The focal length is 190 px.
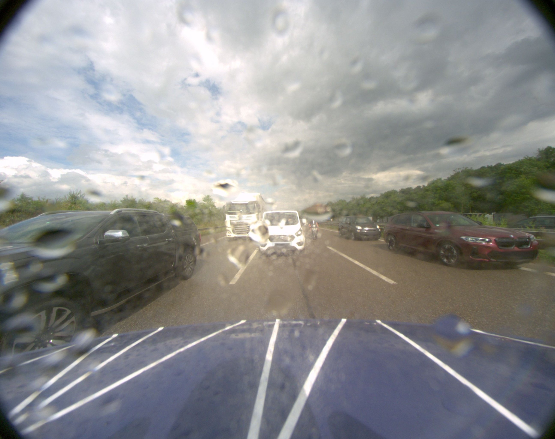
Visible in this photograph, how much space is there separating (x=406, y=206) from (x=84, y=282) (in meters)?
69.9

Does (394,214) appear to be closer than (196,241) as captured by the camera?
No

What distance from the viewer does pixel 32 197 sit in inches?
572

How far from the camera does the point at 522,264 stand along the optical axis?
4.68 m

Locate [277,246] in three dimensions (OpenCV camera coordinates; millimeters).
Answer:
(-39, 1048, 8122)

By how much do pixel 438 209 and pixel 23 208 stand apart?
2419 inches

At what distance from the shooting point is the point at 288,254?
25.7ft

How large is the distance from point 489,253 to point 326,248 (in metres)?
6.50

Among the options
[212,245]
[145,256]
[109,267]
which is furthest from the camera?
[212,245]

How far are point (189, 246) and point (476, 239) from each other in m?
7.62

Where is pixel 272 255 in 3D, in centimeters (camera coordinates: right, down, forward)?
(-26, 137, 794)

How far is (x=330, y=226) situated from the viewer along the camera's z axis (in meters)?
30.2

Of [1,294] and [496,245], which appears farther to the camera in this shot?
[496,245]

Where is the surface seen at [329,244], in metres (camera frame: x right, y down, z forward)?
(3.13, 1.43, 11.99)

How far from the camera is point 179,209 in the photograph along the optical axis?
3475cm

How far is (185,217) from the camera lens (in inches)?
1424

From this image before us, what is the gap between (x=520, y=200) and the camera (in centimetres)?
3084

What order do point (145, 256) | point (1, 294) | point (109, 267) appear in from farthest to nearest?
point (145, 256), point (109, 267), point (1, 294)

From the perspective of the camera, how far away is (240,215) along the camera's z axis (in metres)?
15.1

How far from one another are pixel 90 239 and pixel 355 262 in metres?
7.12

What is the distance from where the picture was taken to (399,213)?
6494cm

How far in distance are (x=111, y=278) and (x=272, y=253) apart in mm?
5292

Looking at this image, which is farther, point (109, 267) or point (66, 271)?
point (109, 267)
